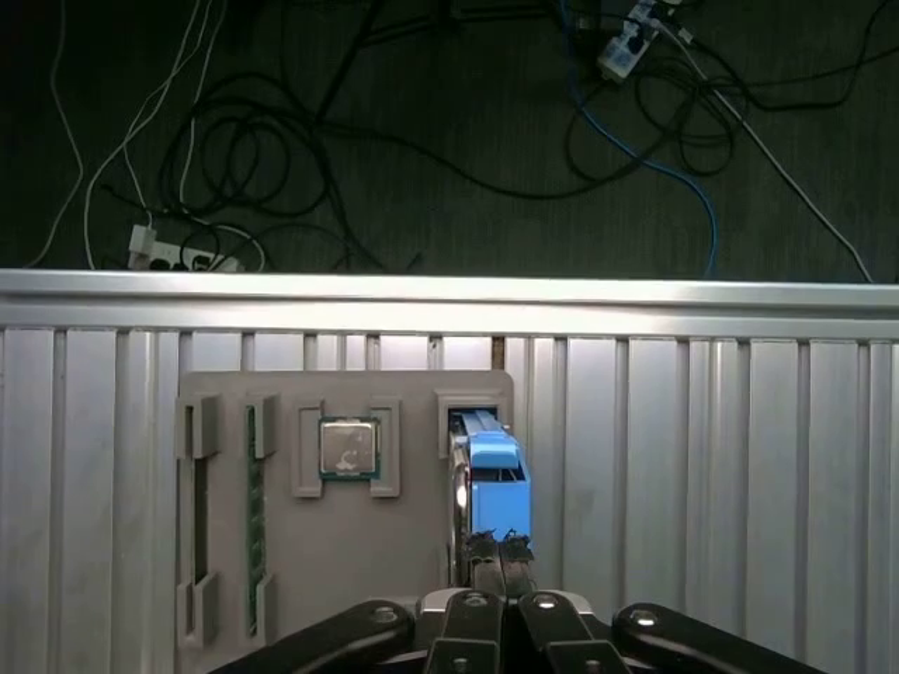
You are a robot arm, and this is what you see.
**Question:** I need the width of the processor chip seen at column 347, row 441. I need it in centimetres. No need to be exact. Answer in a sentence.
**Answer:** The width of the processor chip seen at column 347, row 441 is 3 centimetres.

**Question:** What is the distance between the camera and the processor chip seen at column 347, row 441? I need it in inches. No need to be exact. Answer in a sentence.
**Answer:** The processor chip seen at column 347, row 441 is at a depth of 13 inches.

